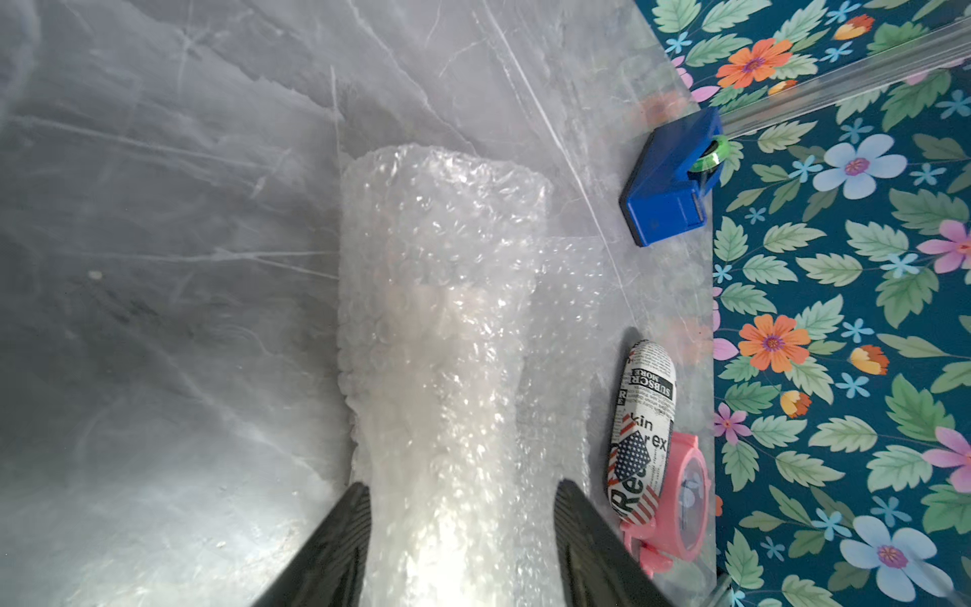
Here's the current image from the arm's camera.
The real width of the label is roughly 5.3 centimetres.
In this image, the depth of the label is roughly 31.9 centimetres.
